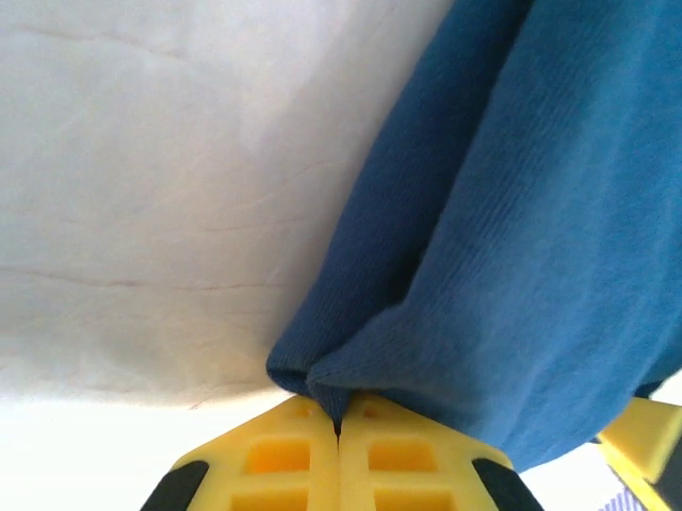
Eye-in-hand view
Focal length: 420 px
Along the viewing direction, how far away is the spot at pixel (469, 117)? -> around 7.4 centimeters
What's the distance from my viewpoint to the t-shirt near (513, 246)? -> around 7.8 centimeters
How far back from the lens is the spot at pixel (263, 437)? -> around 7.1 centimeters
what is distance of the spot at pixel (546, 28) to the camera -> around 6.7 centimeters
